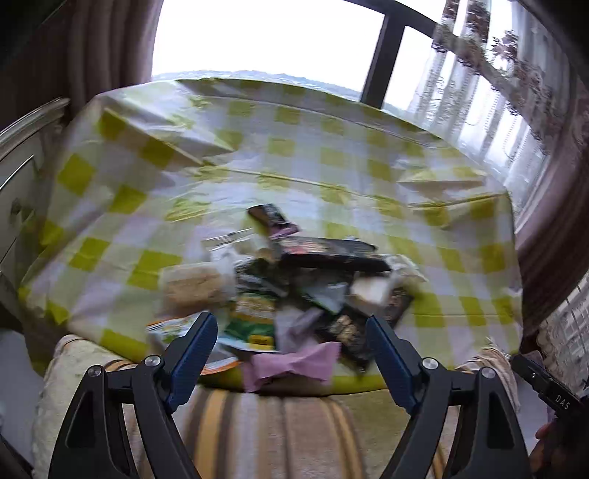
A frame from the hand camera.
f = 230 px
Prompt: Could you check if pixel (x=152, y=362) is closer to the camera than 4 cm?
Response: No

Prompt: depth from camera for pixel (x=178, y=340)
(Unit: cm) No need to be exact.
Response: 8 cm

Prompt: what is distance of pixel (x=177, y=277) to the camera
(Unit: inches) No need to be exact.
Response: 8 in

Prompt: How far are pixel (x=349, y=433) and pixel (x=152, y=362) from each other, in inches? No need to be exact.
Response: 5 in

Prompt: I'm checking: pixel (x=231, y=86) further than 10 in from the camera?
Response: Yes

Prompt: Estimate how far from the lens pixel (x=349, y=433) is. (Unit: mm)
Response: 119 mm

